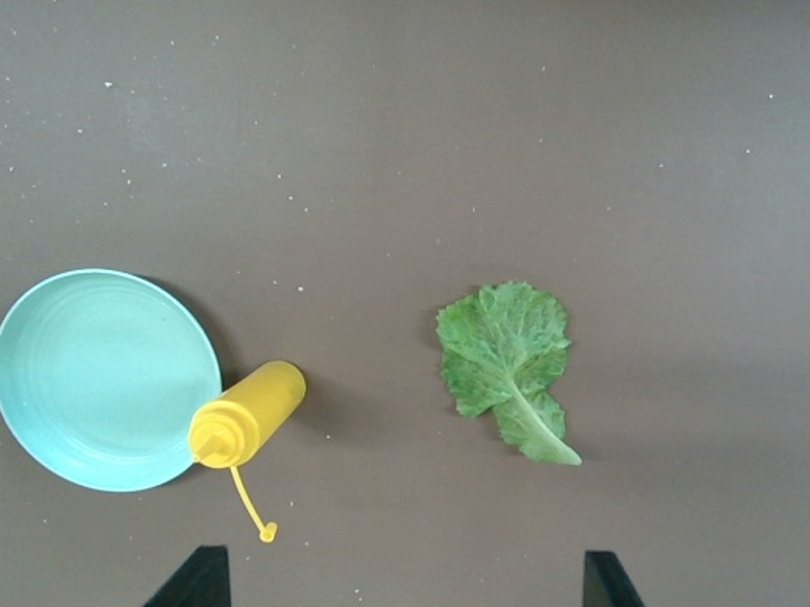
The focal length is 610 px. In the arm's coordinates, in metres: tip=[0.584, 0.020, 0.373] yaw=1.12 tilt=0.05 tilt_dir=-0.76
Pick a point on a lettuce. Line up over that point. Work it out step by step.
Lettuce: pixel (501, 334)
Going straight down, the gripper lands at: (441, 345)
Error right in the picture ≈ 0.052 m
Error up in the picture ≈ 0.008 m
Picture right, in the arm's axes = (cos(yaw), sin(yaw)) = (cos(1.12), sin(1.12)) = (0.436, 0.900)
Picture up, in the arm's axes = (-sin(yaw), cos(yaw)) = (-0.900, 0.436)
Move = error right × picture right + error up × picture up = 0.052 × (0.436, 0.900) + 0.008 × (-0.900, 0.436) = (0.015, 0.050) m
New position = tip + move = (0.584, 0.020) + (0.015, 0.050) = (0.599, 0.070) m
Length of the move = √(0.015² + 0.050²) = 0.052 m
Already lined up (within 0.02 m)? 0.052 ≥ 0.02, so no
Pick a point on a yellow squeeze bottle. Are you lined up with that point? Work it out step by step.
Yellow squeeze bottle: pixel (231, 426)
Going straight down, the gripper lands at: (441, 345)
Error right in the picture ≈ -0.134 m
Error up in the picture ≈ -0.029 m
Picture right, in the arm's axes = (cos(yaw), sin(yaw)) = (cos(1.12), sin(1.12)) = (0.436, 0.900)
Picture up, in the arm's axes = (-sin(yaw), cos(yaw)) = (-0.900, 0.436)
Move = error right × picture right + error up × picture up = -0.134 × (0.436, 0.900) + (-0.029) × (-0.900, 0.436) = (-0.032, -0.133) m
New position = tip + move = (0.584, 0.020) + (-0.032, -0.133) = (0.552, -0.113) m
Length of the move = √((-0.032)² + (-0.133)²) = 0.137 m
Lined up (within 0.02 m)? 0.137 ≥ 0.02, so no
